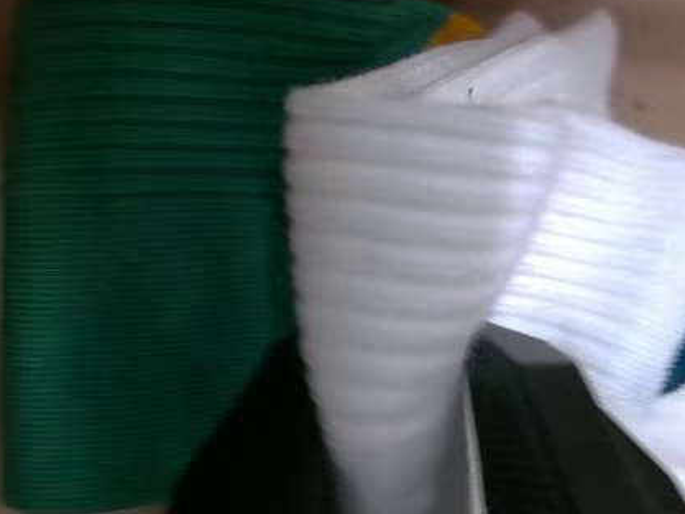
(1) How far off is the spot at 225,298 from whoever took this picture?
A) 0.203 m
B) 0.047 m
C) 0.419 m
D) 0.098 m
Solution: D
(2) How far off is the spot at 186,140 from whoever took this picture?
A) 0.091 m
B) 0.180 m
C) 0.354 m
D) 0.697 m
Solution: A
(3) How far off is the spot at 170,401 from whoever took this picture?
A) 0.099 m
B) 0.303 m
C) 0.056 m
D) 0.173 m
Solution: A
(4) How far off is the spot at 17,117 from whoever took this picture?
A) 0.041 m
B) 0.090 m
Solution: B
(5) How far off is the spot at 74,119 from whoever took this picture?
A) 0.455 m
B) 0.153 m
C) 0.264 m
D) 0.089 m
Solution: D
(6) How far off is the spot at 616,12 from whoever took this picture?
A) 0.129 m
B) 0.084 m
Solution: A
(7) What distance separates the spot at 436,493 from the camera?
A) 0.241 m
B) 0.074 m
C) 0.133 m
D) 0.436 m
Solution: B
